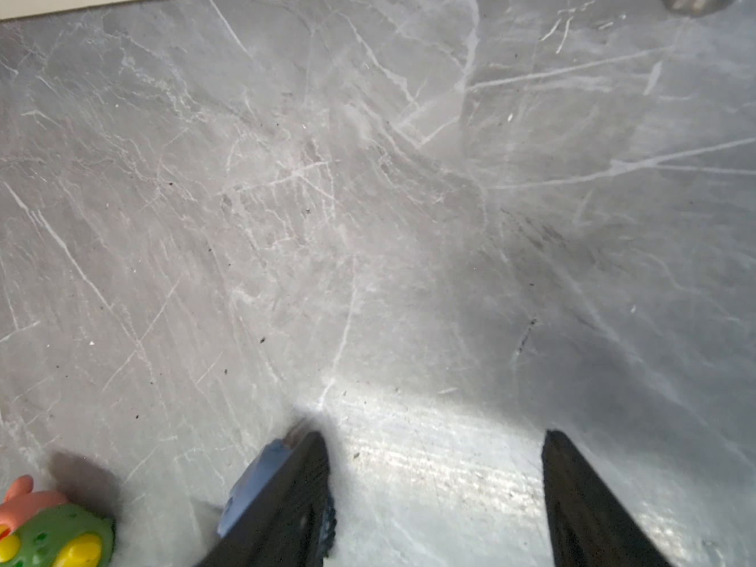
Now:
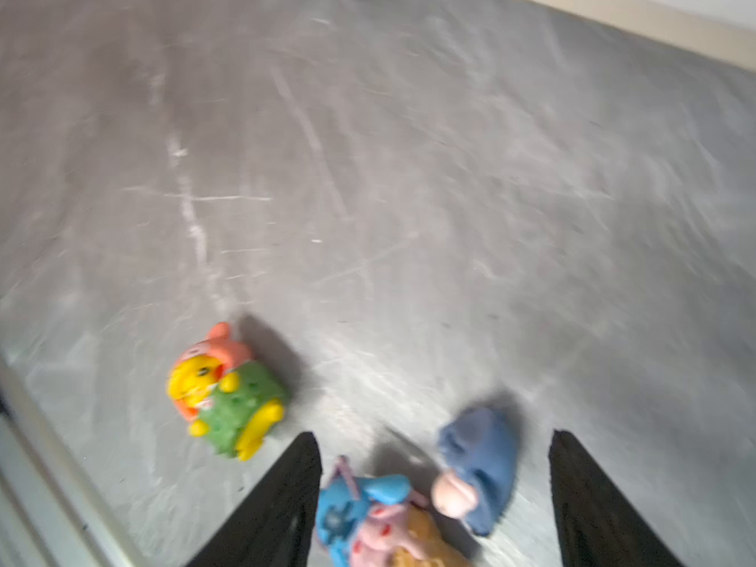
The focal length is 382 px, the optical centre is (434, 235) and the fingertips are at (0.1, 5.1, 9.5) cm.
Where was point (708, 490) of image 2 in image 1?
[497, 421]
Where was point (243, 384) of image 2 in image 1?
[26, 542]
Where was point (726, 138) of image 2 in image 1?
[402, 49]
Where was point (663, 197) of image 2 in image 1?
[368, 139]
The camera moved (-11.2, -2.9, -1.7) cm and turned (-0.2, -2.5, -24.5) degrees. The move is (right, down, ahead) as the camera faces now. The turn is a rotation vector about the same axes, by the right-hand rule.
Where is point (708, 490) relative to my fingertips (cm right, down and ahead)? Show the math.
Match in image 1: (497, 421)
Lens distortion: small
Without the rotation = (497, 421) rotated by (0.2, 2.5, 24.5) degrees = (431, 433)
Disparity in x = 431 - 708 = -277 px
Pixels from centre = 431 - 434 = -3 px
Depth = (focal length * move right - pixels from centre * move ahead) / disparity = (382 * (-11.2) - (-3) * (-1.7)) / (-277) = (-4278.4 - 5.1) / (-277) = -4283.5 / (-277) = 15.5 cm
Right of the camera ≈ 11.1 cm
Down from the camera ≈ 9.6 cm
Offset = (right, down, depth) - fingertips = (11.1, 9.6, 15.5) - (0.1, 5.1, 9.5) = (11.0, 4.5, 6.0) cm
Between the fingers? no
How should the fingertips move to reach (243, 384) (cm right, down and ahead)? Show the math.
Match in image 1: (26, 542)
Lens distortion: small
Without the rotation = (26, 542) rotated by (0.2, 2.5, 24.5) degrees = (-23, 342)
Disparity in x = -23 - 243 = -266 px
Pixels from centre = -23 - 434 = -457 px
Depth = (focal length * move right - pixels from centre * move ahead) / disparity = (382 * (-11.2) - (-457) * (-1.7)) / (-266) = (-4278.4 - 776.9) / (-266) = -5055.3 / (-266) = 19.0 cm
Right of the camera ≈ -9.5 cm
Down from the camera ≈ 6.9 cm
Offset = (right, down, depth) - fingertips = (-9.5, 6.9, 19.0) - (0.1, 5.1, 9.5) = (-9.6, 1.8, 9.5) cm
Between the fingers? no
